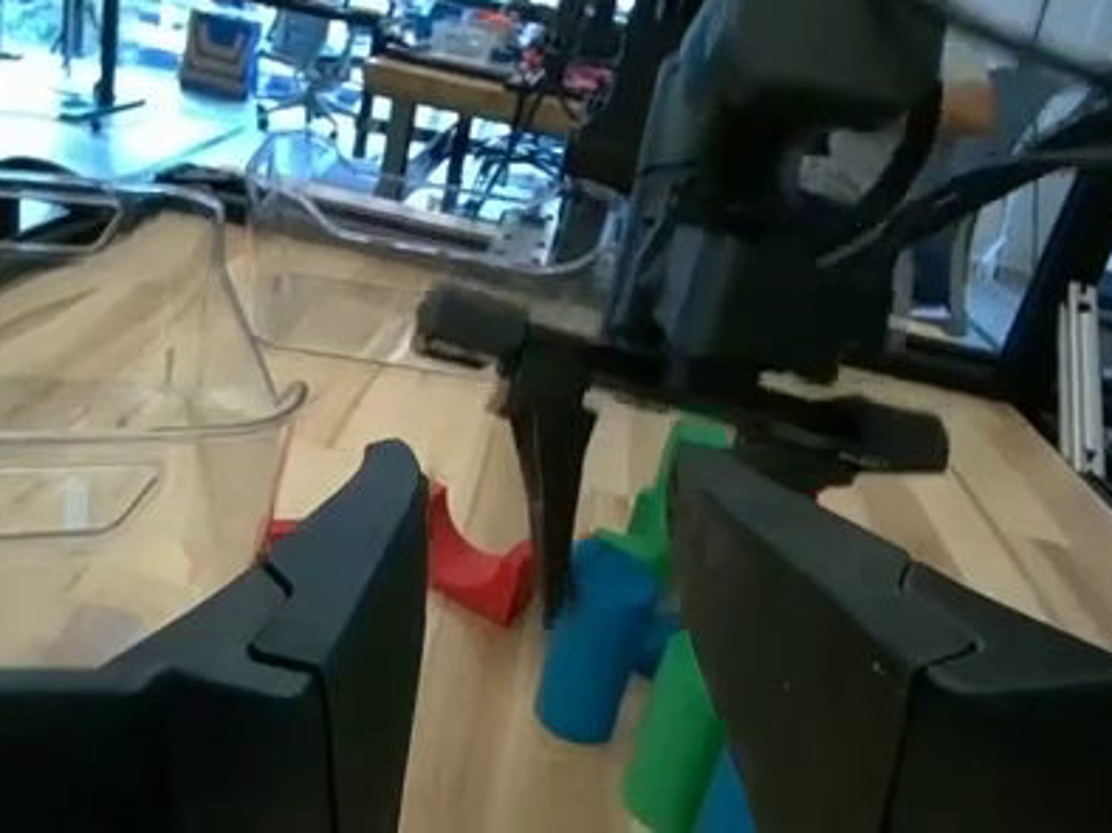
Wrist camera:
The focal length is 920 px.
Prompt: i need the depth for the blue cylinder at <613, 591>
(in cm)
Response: 30.4

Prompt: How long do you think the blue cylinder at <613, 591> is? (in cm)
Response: 6.3

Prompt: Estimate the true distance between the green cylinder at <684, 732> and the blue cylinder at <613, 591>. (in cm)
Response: 5.0

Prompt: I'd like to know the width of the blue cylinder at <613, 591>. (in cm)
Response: 2.9

